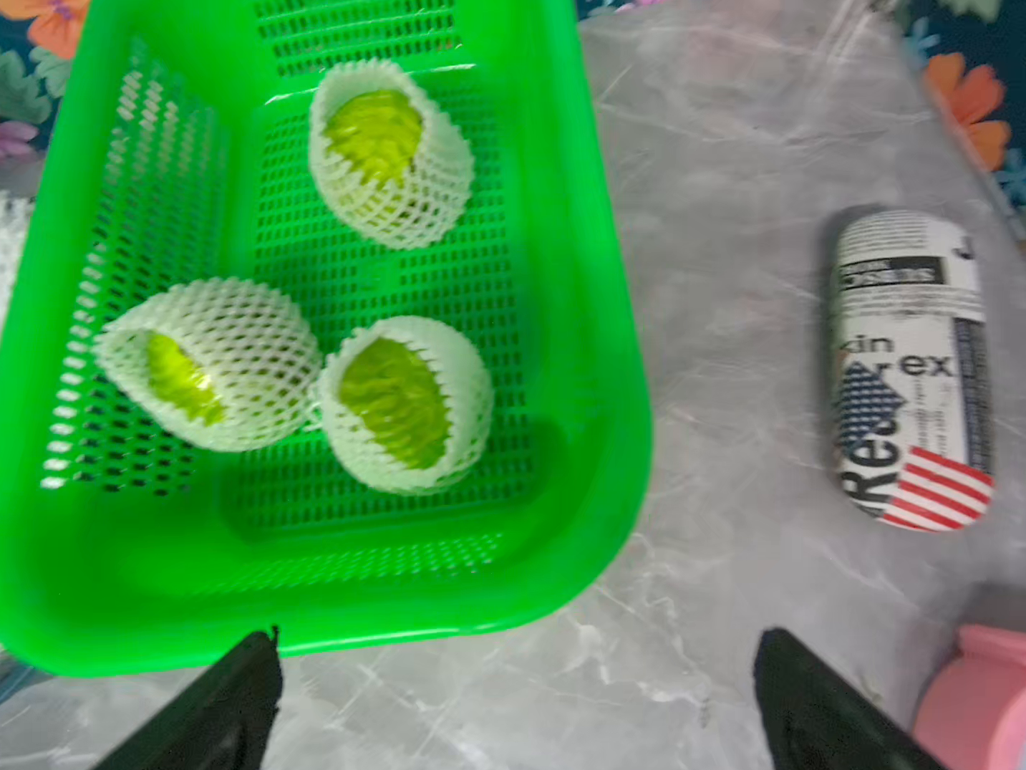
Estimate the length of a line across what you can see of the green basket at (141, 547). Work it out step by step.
True size ~ 26.4 cm
Edge pixels: (8, 319), (631, 319)
Size in the image = 631 - 8 = 623 px
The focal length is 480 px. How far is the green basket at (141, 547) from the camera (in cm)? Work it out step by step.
Depth = focal length * true size / size in the image = 480 * 26.4 / 623 = 20.3 cm
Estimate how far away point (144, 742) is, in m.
0.066
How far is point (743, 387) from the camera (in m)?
0.271
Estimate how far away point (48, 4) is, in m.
0.322
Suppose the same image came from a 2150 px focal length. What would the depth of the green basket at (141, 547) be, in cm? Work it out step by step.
Depth = focal length * true size / size in the image = 2150 * 26.4 / 623 = 91.1 cm
